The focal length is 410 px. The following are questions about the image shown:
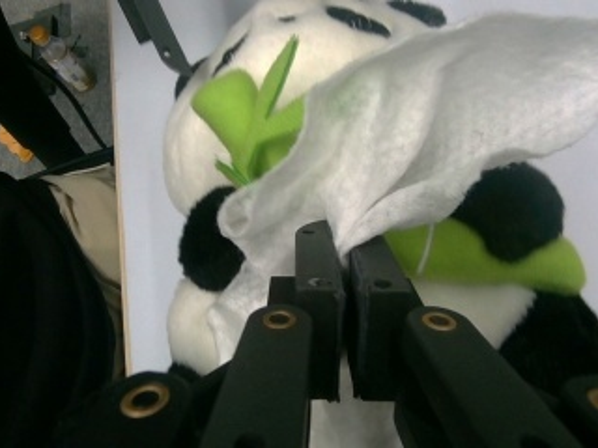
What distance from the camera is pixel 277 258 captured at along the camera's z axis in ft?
0.35

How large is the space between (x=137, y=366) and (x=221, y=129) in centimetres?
16.7

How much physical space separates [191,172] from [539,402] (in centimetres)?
13.3

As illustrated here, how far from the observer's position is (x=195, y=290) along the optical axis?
0.12 metres

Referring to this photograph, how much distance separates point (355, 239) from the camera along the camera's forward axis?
0.312 ft

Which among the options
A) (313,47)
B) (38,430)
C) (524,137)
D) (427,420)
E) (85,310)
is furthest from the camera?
(85,310)

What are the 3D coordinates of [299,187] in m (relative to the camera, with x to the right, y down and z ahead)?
(0.000, -0.009, 0.104)

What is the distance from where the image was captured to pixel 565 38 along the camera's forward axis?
0.09 m

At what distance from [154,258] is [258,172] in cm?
15.5

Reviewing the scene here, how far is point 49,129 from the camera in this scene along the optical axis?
502 millimetres

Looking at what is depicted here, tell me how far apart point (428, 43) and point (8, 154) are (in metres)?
1.30

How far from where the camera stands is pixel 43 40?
1.00m

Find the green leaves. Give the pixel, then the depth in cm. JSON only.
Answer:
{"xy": [249, 116], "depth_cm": 10.6}

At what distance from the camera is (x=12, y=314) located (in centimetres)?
28.2

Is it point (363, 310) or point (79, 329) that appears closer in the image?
point (363, 310)

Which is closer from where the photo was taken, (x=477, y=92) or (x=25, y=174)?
(x=477, y=92)

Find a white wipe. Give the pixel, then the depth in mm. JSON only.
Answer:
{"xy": [458, 112], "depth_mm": 95}

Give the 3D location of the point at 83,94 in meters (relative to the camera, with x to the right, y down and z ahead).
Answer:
(-0.611, -0.368, 1.138)

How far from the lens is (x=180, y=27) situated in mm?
294
